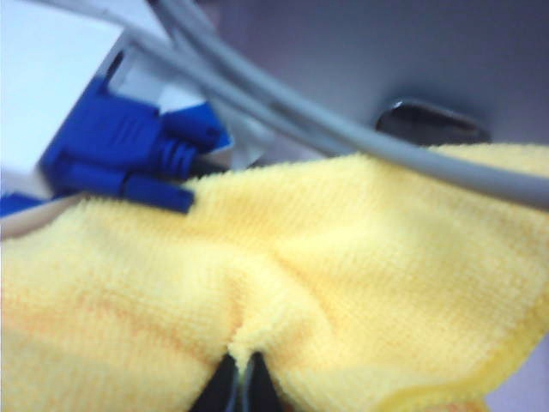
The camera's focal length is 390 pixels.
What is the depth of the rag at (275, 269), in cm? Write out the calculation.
True size ≈ 5.3 cm
Endpoints: (275, 165), (275, 383)
Size in pixels = 383 - 165 = 218 px
Depth = focal length * true size / size in pixels = 390 * 5.3 / 218 = 9.5 cm
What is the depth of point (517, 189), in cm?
8.7
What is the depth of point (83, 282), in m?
0.093
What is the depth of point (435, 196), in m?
0.099
